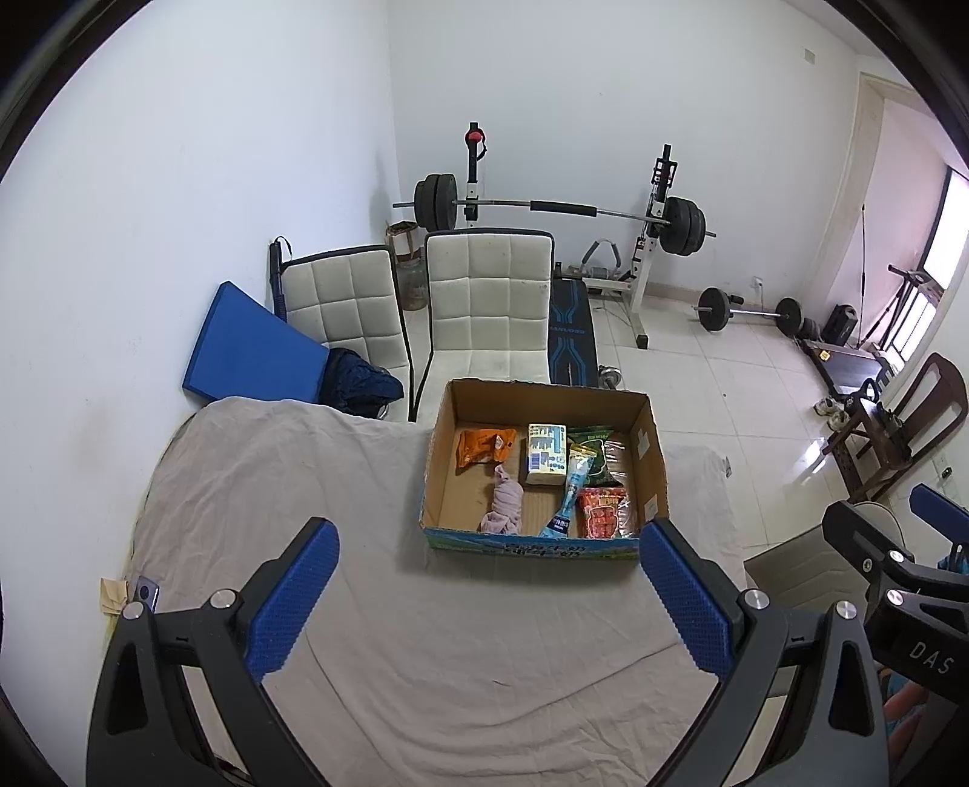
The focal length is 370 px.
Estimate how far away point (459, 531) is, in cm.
41.9
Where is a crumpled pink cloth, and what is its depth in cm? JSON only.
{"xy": [504, 505], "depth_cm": 50.1}
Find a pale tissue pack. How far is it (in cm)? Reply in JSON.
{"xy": [546, 454], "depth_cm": 55.2}
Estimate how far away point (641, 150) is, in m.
1.464
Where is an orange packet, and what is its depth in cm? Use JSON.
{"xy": [481, 447], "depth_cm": 56.5}
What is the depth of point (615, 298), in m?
2.145
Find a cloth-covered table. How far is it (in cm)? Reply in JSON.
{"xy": [459, 653], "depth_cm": 40.8}
